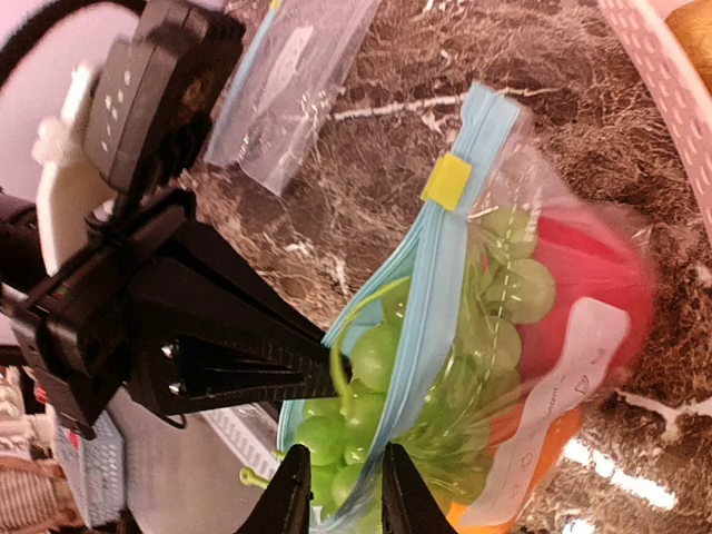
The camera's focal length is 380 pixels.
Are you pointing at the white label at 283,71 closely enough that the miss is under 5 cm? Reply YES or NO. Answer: NO
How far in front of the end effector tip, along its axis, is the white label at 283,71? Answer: 0.330 m
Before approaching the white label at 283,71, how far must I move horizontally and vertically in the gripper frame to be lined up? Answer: 0.064 m left and 0.116 m up
